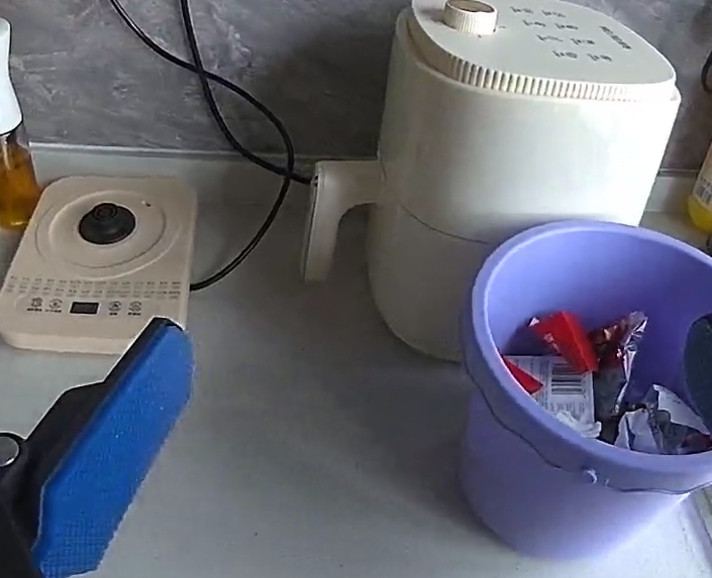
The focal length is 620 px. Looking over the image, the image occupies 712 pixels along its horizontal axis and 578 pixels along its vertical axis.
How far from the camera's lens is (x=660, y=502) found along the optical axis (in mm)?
302

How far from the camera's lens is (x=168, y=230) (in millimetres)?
561

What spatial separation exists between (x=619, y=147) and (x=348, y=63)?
290 millimetres

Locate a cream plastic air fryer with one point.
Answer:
(517, 148)

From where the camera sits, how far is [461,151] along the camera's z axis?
0.375m

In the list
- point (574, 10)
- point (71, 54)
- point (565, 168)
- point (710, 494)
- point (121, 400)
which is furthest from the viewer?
point (71, 54)

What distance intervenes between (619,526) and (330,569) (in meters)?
0.177

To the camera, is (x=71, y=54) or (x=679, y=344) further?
(x=71, y=54)

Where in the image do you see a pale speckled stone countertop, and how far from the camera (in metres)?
(314, 511), 0.403 metres

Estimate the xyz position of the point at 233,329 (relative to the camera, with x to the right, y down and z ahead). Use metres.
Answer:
(-0.103, 0.036, 0.520)

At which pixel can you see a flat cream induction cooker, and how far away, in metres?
(96, 260), 0.521 metres

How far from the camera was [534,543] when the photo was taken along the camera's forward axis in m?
0.363

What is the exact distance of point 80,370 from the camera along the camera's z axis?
464mm

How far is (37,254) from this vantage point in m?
0.515

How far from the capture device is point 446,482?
0.425m

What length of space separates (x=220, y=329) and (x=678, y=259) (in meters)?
0.359

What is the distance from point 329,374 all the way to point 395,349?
6.1cm

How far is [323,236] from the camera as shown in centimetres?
50.4

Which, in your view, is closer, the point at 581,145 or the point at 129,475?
the point at 129,475

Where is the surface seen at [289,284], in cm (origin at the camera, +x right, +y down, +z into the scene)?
(-6.0, -0.3, 56.6)
